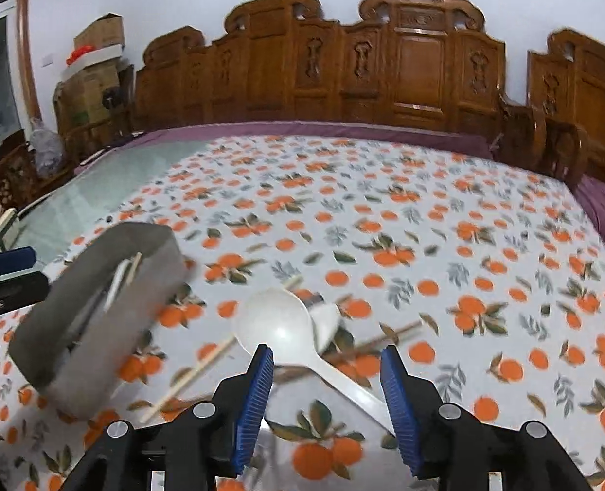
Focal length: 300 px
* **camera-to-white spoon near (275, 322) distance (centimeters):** 21.8
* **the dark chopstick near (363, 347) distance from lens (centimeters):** 21.9
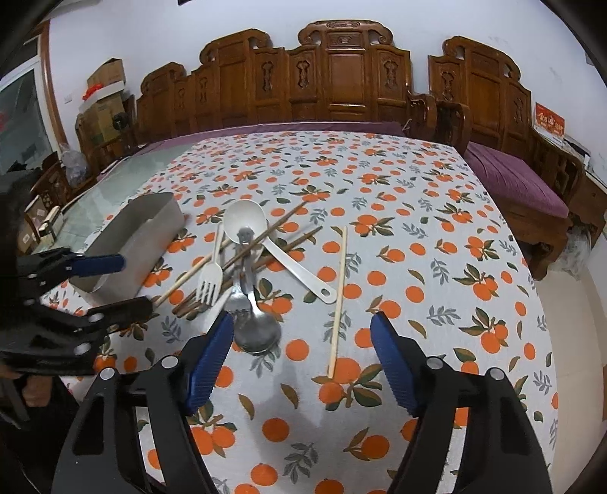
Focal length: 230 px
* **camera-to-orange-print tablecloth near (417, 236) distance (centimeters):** 28.4
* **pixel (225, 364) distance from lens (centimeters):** 19.0
